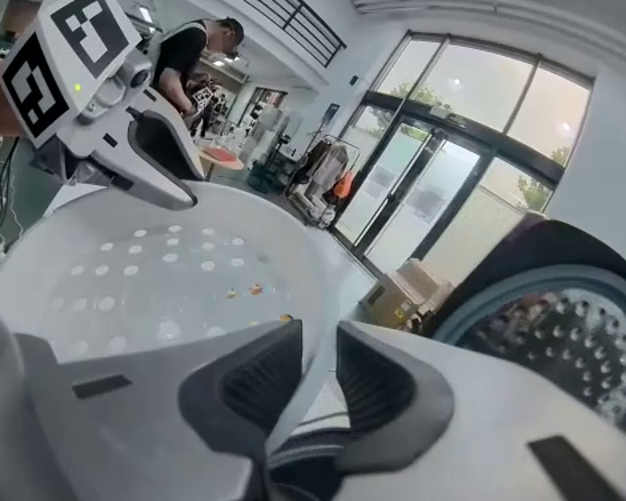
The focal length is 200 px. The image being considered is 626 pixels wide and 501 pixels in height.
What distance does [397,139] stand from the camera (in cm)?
280.5

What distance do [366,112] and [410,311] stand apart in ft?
11.466

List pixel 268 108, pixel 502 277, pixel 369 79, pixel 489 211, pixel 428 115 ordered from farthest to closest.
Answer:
pixel 268 108, pixel 369 79, pixel 428 115, pixel 489 211, pixel 502 277

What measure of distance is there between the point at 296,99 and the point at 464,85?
3777mm

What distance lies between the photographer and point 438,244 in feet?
7.901

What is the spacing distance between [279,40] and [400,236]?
4.072m

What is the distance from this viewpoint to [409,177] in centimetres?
269.2

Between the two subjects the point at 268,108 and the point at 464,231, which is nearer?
the point at 464,231

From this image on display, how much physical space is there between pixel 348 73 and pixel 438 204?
320.8 centimetres

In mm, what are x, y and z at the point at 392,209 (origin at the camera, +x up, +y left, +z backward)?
(606, -1211, -2877)

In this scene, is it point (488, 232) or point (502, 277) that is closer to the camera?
point (502, 277)

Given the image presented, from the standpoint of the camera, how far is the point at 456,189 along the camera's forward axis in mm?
2242

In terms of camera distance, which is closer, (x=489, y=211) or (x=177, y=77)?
(x=177, y=77)

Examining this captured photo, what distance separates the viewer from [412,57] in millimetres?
2492

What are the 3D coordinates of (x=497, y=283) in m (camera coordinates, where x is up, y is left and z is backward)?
(-0.030, -0.143, -0.123)

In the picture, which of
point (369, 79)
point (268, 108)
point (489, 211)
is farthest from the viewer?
point (268, 108)

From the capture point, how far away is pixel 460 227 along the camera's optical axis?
7.282 feet

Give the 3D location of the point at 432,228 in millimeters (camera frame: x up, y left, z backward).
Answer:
(272, -1630, -2473)

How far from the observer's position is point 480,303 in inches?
5.29

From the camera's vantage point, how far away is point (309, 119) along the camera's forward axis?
12.404 ft

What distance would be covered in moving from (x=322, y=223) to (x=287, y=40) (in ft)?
11.585

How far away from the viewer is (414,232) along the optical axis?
2.651 meters

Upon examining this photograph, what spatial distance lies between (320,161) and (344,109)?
4.036ft
